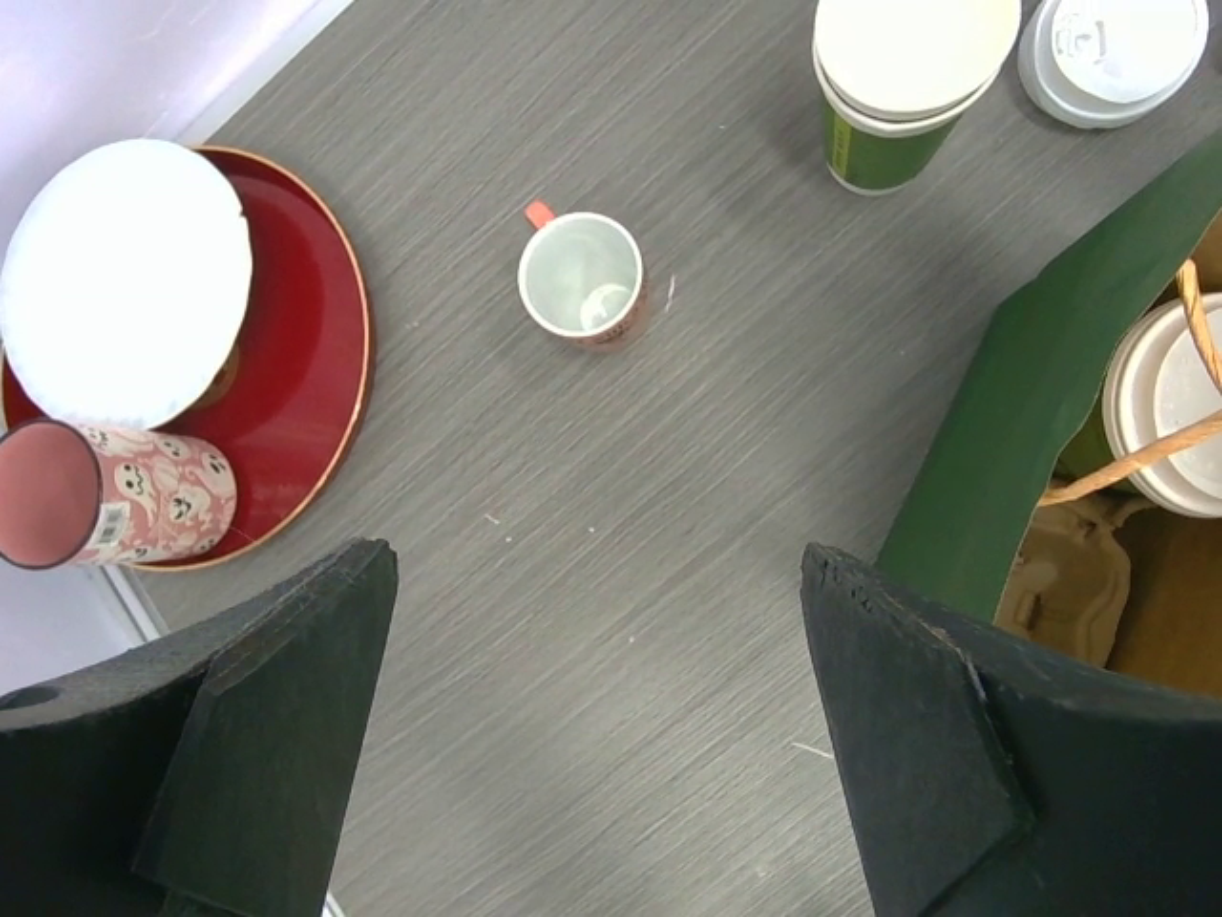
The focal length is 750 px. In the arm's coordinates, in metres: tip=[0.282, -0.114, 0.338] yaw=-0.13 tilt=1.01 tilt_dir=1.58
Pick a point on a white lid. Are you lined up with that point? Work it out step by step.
White lid: at (902, 58)
Where the gripper would land if it went straight down: (715, 550)
Error right in the picture ~ 0.099 m
Error up in the picture ~ 0.223 m
Picture right, in the arm's axes = (cos(yaw), sin(yaw)) = (cos(-0.13), sin(-0.13)) = (0.992, -0.130)
Picture up, in the arm's axes = (-sin(yaw), cos(yaw)) = (0.130, 0.992)
Move = error right * picture right + error up * picture up = 0.099 * (0.992, -0.130) + 0.223 * (0.130, 0.992) = (0.127, 0.208) m
Goal = tip + move = (0.282, -0.114) + (0.127, 0.208) = (0.409, 0.094) m
Distance to move = sqrt(0.127**2 + 0.208**2) = 0.244 m
Lined up (within 0.02 m)? 0.244 >= 0.02, so no
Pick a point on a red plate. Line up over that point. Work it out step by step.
Red plate: at (281, 409)
Where the gripper would land if it went straight down: (715, 550)
Error right in the picture ~ -0.302 m
Error up in the picture ~ 0.100 m
Picture right, in the arm's axes = (cos(yaw), sin(yaw)) = (cos(-0.13), sin(-0.13)) = (0.992, -0.130)
Picture up, in the arm's axes = (-sin(yaw), cos(yaw)) = (0.130, 0.992)
Move = error right * picture right + error up * picture up = -0.302 * (0.992, -0.130) + 0.100 * (0.130, 0.992) = (-0.287, 0.138) m
Goal = tip + move = (0.282, -0.114) + (-0.287, 0.138) = (-0.005, 0.024) m
Distance to move = sqrt((-0.287)**2 + 0.138**2) = 0.318 m
Lined up before the move (within 0.02 m)? 0.318 >= 0.02, so no
